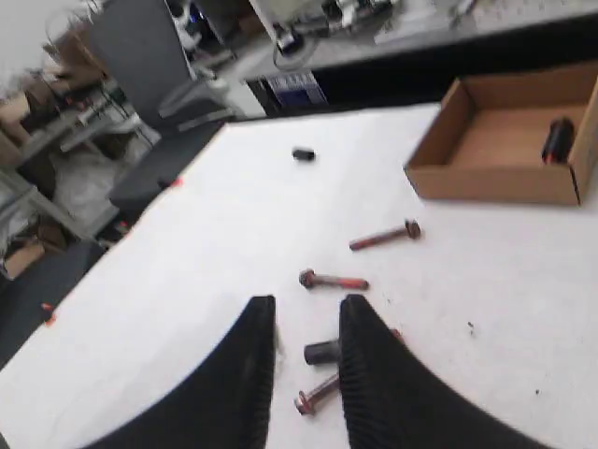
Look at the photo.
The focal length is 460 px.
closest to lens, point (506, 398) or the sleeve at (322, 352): point (506, 398)
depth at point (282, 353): 0.399 metres
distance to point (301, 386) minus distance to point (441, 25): -0.180 metres
